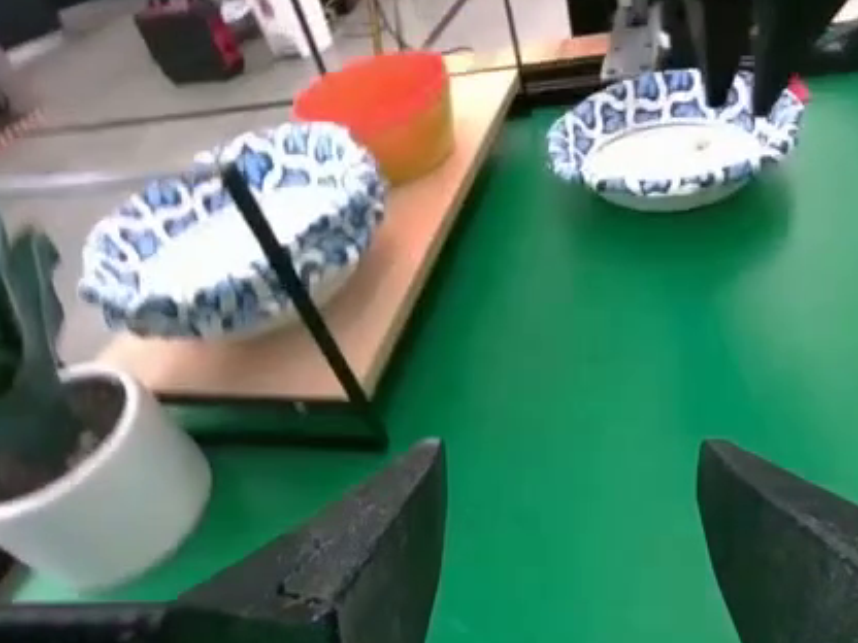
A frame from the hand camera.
How far forward along the gripper's pointing direction does the bowl located at (166, 240) sit relative to the gripper's fingertips? Tell me briefly. Roughly 32.5 centimeters.
How far in the gripper's pointing direction does the wooden board located at (271, 365) lie beyond the fingertips? Tell me briefly. Estimated 24.9 centimeters.
Which side would I find the wooden board located at (271, 365) on relative to my fingers, left or right? Tell me briefly. Left, that's it.
If I wanted my jaws lined up with the bowl located at (166, 240), how far would I slide sideways? Tell me briefly. Probably 23.3 centimeters left.
